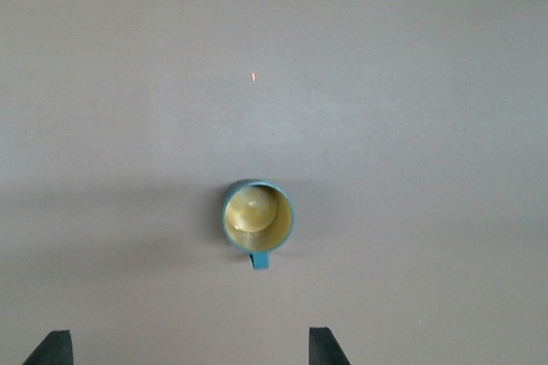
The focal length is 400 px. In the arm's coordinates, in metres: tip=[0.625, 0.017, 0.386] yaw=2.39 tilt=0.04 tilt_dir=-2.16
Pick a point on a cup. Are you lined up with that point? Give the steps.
Cup: at (258, 209)
Where the gripper would land: (209, 213)
Offset right in the picture: about 0.065 m
Offset up in the picture: about 0.005 m
Picture right, in the arm's axes = (cos(yaw), sin(yaw)) = (cos(2.39), sin(2.39)) = (-0.731, 0.683)
Picture up, in the arm's axes = (-sin(yaw), cos(yaw)) = (-0.683, -0.731)
Move = offset right * picture right + offset up * picture up = 0.065 * (-0.731, 0.683) + 0.005 * (-0.683, -0.731) = (-0.051, 0.041) m
Goal = tip + move = (0.625, 0.017) + (-0.051, 0.041) = (0.574, 0.058) m
Length of the move = sqrt((-0.051)^2 + 0.041^2) = 0.065 m
Lined up (within 0.02 m)? 0.065 >= 0.02, so no
